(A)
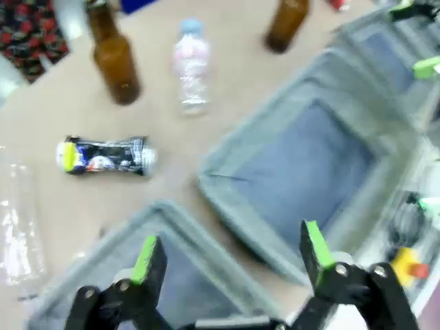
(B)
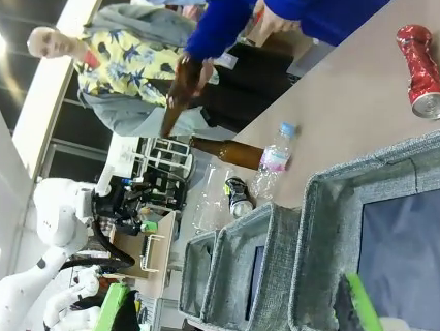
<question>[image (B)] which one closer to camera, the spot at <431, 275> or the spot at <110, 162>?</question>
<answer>The spot at <431, 275></answer>
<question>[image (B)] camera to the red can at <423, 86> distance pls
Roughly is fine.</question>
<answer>Approximately 39 centimetres</answer>
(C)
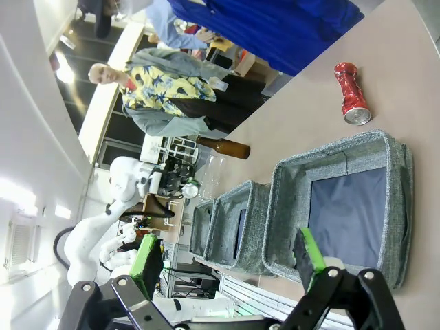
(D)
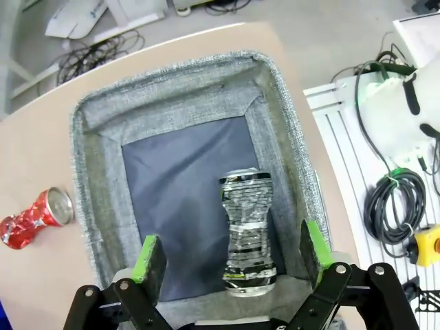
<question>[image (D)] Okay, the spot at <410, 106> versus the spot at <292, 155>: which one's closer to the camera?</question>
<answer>The spot at <292, 155></answer>
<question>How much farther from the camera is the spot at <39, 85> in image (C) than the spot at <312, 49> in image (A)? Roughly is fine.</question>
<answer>182 centimetres</answer>
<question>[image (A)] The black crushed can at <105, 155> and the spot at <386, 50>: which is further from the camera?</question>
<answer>The spot at <386, 50></answer>
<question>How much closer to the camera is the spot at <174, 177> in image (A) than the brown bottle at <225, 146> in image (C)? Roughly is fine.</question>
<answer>51 centimetres</answer>
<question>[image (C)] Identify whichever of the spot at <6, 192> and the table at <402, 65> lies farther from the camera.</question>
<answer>The spot at <6, 192></answer>
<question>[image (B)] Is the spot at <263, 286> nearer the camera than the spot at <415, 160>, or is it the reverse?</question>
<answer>The spot at <415, 160></answer>
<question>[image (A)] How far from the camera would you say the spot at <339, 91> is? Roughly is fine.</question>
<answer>Approximately 38 centimetres</answer>
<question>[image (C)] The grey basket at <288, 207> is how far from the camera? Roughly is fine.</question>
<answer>Approximately 53 centimetres</answer>
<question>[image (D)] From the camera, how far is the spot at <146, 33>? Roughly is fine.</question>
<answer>Approximately 129 centimetres</answer>
